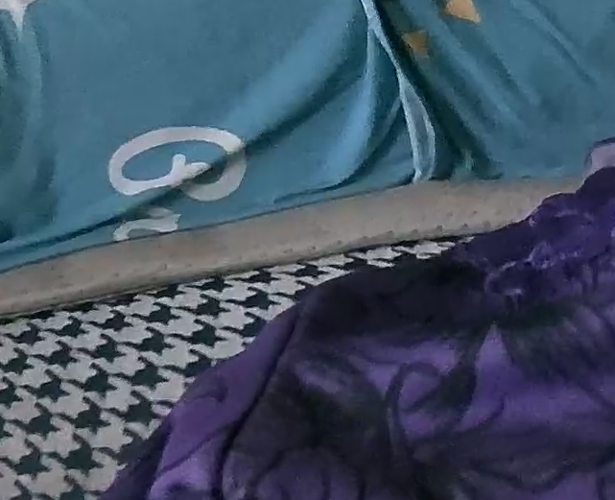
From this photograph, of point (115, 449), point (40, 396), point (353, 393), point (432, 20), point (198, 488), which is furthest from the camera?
point (432, 20)

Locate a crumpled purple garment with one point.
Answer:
[508,421]

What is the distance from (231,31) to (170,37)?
0.03 metres

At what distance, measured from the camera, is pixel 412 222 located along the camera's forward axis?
368mm

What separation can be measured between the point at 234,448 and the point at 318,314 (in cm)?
6.8

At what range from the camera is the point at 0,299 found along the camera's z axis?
365mm

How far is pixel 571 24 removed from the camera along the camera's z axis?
364 mm

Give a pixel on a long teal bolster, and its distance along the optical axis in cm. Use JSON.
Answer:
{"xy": [219, 94], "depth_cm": 37.8}

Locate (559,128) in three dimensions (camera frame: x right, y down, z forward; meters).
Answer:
(0.137, -0.071, 0.378)

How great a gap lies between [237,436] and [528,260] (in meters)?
0.15

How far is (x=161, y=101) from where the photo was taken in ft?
1.24

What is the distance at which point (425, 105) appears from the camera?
36.6 cm

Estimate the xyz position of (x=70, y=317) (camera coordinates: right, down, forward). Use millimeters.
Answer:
(-124, 32, 362)

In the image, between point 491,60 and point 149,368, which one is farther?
point 491,60

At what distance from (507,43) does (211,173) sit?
17.3 cm

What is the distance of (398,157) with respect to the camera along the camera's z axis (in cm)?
38.4

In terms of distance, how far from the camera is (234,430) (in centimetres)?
19.8

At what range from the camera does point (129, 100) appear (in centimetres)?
37.7

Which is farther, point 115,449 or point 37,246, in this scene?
point 37,246
